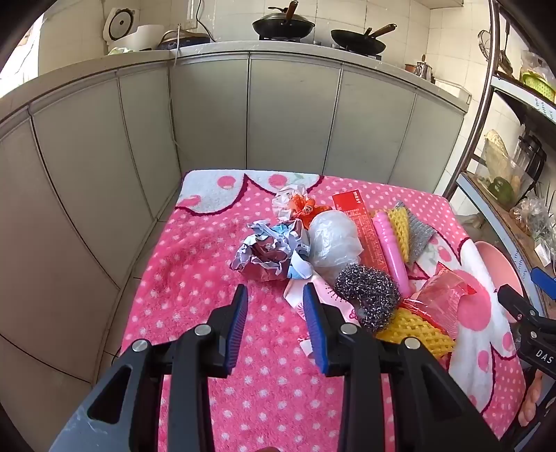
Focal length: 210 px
From where the picture was taken, the wiry steel scourer at 368,292 is about 16 centimeters away.
Pixel 180,228 appears at a camera distance of 25 centimeters.
The depth of pixel 344,361 is 6 centimeters.
By my estimate, pixel 293,416 is 13 centimeters from the camera.
The depth at pixel 172,312 is 18 centimeters.
